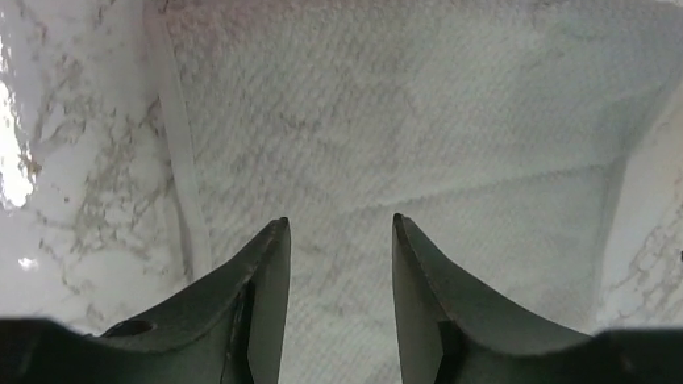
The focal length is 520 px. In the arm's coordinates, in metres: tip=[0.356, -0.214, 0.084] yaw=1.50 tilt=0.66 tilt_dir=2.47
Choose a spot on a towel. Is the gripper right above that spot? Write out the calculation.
Towel: at (478, 112)
Where the gripper would land: (282, 170)
Offset right in the picture ≈ 0.089 m
Offset up in the picture ≈ 0.013 m
Picture right, in the arm's axes = (cos(yaw), sin(yaw)) = (cos(1.50), sin(1.50)) = (0.071, 0.997)
Picture up, in the arm's axes = (-sin(yaw), cos(yaw)) = (-0.997, 0.071)
Move = offset right * picture right + offset up * picture up = 0.089 * (0.071, 0.997) + 0.013 * (-0.997, 0.071) = (-0.007, 0.090) m
Goal = tip + move = (0.356, -0.214) + (-0.007, 0.090) = (0.349, -0.124) m
Length of the move = sqrt((-0.007)^2 + 0.090^2) = 0.090 m
Lined up (within 0.02 m)? 0.090 >= 0.02, so no
